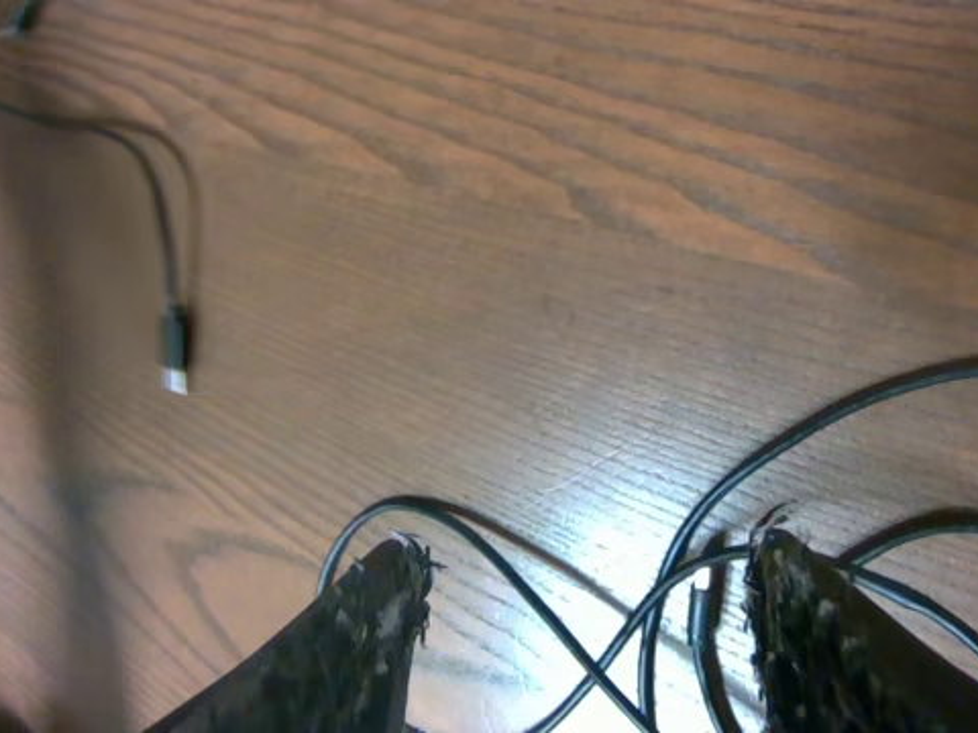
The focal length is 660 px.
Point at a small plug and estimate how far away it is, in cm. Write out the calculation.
Location: (178, 316)
Endpoints: (175, 306), (175, 391)
Span in the image = 391 − 306 = 85 px
True span ≈ 4.5 cm
Depth = focal length × true span ÷ span in the image = 660 × 4.5 ÷ 85 = 34.9 cm
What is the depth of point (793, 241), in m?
0.22
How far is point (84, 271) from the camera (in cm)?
37.3
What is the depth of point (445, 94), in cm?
27.5
